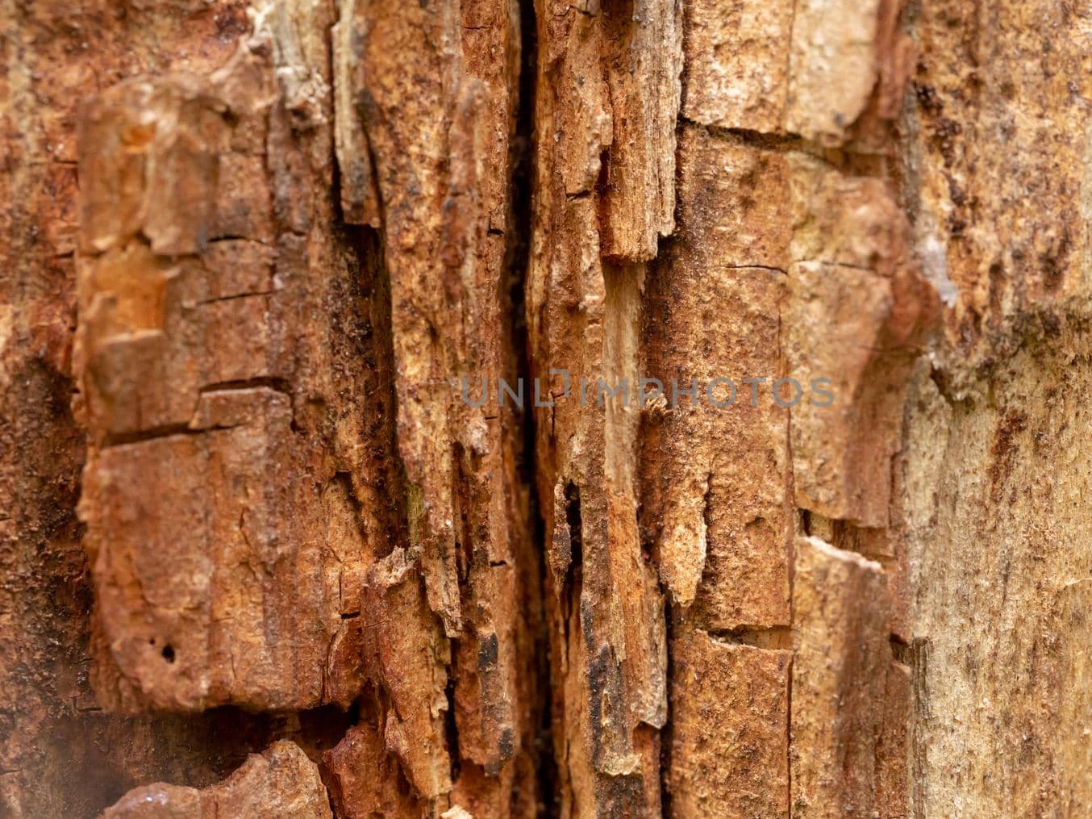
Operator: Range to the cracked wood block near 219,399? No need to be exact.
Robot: 22 cm or so.
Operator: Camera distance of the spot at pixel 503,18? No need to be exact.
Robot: Looks like 24 cm.
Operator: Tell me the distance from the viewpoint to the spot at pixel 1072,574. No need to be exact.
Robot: Approximately 25 cm.
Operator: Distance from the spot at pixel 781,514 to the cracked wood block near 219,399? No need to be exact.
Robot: 8 cm
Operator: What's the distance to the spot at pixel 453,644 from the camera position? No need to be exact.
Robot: Depth: 24 cm.
